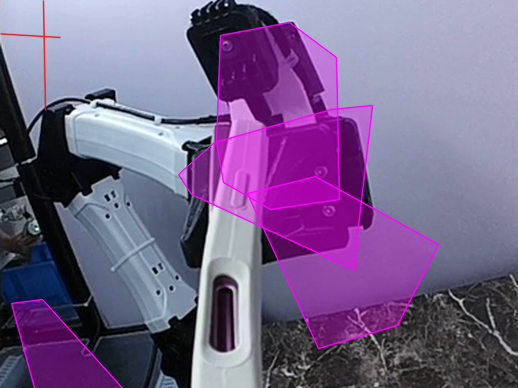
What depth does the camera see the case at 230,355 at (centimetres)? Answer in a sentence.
The estimated depth of the case at 230,355 from the camera is 7.3 centimeters.
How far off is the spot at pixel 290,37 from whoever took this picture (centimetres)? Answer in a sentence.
The spot at pixel 290,37 appears at a camera distance of 30.1 centimeters.
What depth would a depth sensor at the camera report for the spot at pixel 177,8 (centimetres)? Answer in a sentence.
The distance between the camera and the spot at pixel 177,8 comes out to 62.8 centimeters.
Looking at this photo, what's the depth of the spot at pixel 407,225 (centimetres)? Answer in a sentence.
The z-distance from the camera to the spot at pixel 407,225 is 72.9 centimeters.
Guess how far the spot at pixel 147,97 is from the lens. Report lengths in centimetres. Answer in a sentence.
The spot at pixel 147,97 is at a depth of 67.0 centimeters.
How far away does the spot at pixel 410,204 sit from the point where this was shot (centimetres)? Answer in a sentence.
From where the picture was taken, the spot at pixel 410,204 is about 71.8 centimeters away.
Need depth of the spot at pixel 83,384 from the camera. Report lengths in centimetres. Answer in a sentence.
The spot at pixel 83,384 appears at a camera distance of 66.2 centimeters.
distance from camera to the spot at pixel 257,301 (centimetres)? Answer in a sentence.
The spot at pixel 257,301 sits 8.6 centimeters from the camera.
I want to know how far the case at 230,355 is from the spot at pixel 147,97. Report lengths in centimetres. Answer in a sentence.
The actual distance between the case at 230,355 and the spot at pixel 147,97 is close to 64.4 centimeters.
